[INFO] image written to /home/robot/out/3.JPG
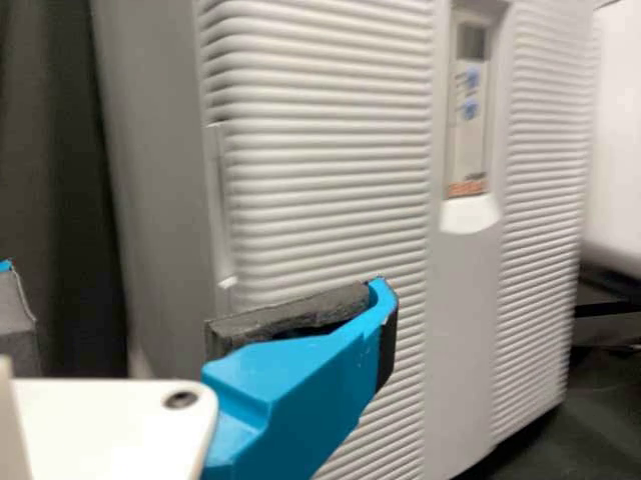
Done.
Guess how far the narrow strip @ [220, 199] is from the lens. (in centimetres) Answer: 23.1 cm
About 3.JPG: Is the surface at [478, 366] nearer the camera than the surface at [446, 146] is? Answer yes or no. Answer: No
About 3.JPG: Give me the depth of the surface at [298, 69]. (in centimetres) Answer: 21.6 cm
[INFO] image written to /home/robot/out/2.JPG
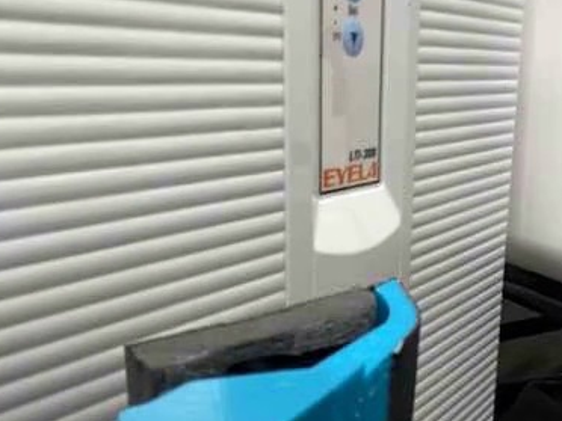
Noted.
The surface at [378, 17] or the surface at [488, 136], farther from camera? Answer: The surface at [488, 136]
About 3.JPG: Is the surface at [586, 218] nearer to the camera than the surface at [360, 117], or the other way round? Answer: The surface at [360, 117]
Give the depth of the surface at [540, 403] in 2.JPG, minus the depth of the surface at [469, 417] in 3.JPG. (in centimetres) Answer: 21.4 cm
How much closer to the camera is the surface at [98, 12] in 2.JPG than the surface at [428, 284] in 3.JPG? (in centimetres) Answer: 11.6 cm
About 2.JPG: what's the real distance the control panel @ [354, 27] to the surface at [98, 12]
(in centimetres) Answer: 10.5 cm
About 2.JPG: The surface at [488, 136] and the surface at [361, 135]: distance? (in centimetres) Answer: 11.2 cm
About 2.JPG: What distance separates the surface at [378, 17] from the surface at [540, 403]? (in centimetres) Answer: 40.7 cm
